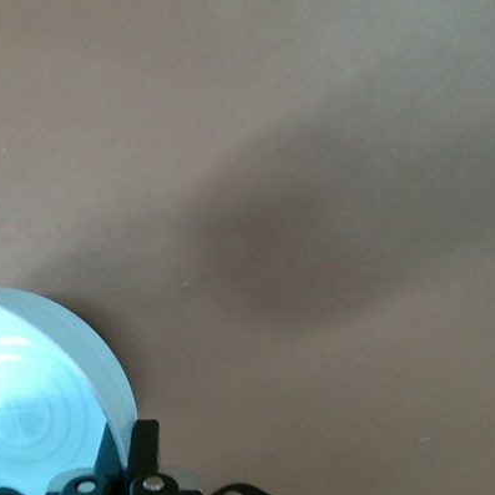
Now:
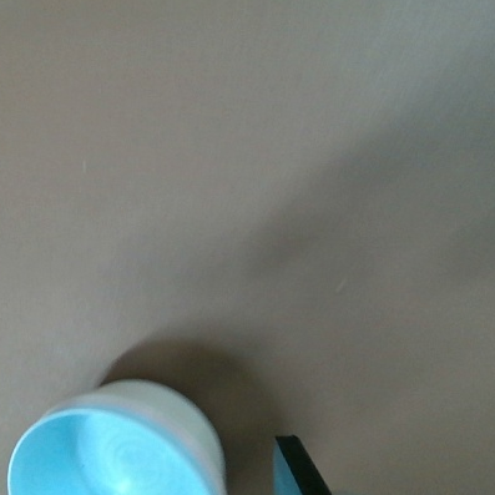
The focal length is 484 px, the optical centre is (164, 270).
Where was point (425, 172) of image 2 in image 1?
[253, 209]
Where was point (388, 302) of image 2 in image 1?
[213, 299]
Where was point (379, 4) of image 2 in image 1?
[241, 76]
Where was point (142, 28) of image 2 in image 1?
[63, 44]
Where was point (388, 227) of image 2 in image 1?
[222, 244]
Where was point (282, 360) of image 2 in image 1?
[132, 329]
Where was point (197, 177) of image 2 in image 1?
[89, 175]
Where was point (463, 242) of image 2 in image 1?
[270, 265]
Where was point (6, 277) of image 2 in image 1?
out of view
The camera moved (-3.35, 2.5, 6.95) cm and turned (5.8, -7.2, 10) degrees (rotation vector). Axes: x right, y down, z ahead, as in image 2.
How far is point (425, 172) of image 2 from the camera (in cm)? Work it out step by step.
Same point in image 1: (253, 209)
Lens distortion: small
With the camera's turn undone = (253, 209) rotated by (-5.8, 7.2, -10) degrees = (308, 237)
Parallax in x = 308 - 425 = -117 px
Pixels from centre = 308 - 164 = 144 px
Depth = (focal length * move right - pixels from centre * move ahead) / parallax = (484 * (-3.35) - 144 * 6.95) / (-117) = (-1621.4 - 1000.8) / (-117) = -2622.2 / (-117) = 22.4 cm
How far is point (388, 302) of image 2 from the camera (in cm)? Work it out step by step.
Same point in image 1: (213, 299)
Lens distortion: small
With the camera's turn undone = (213, 299) rotated by (-5.8, 7.2, -10) degrees = (285, 335)
Parallax in x = 285 - 388 = -103 px
Pixels from centre = 285 - 164 = 121 px
Depth = (focal length * move right - pixels from centre * move ahead) / parallax = (484 * (-3.35) - 121 * 6.95) / (-103) = (-1621.4 - 840.95) / (-103) = -2462.35 / (-103) = 23.9 cm
